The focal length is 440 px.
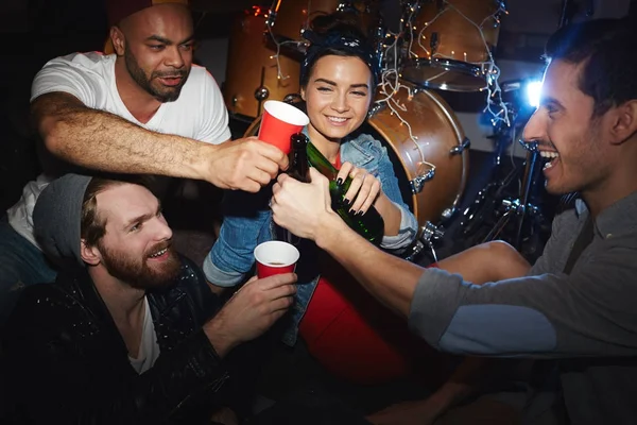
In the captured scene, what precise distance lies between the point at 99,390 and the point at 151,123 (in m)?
1.85

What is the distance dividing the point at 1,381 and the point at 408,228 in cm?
246

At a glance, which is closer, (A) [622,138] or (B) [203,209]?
(A) [622,138]

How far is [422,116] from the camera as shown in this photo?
3877 millimetres

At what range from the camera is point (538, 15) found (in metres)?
5.32

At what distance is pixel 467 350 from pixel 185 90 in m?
2.69

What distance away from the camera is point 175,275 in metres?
2.39

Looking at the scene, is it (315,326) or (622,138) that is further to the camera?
(315,326)

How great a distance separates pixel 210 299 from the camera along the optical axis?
271cm

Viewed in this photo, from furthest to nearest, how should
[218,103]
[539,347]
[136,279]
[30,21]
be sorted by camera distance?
1. [30,21]
2. [218,103]
3. [136,279]
4. [539,347]

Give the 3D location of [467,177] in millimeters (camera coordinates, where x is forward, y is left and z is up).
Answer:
(4312, -1457, 337)

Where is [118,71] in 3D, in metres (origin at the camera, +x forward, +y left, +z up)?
(3.09, 1.40, 0.98)

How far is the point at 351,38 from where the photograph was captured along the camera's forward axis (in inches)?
104

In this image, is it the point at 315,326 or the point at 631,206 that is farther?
the point at 315,326

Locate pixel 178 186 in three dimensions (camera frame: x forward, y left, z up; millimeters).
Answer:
(4883, 1544, 288)

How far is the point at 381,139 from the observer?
11.8 ft

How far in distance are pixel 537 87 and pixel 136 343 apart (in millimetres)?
3474

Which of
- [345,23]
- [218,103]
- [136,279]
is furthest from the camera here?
[218,103]

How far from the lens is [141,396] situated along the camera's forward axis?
186 centimetres

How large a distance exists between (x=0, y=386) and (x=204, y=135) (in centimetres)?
203

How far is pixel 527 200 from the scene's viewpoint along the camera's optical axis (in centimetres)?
409

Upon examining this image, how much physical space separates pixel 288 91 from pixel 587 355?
3.49 m

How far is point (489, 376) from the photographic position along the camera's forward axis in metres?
2.64
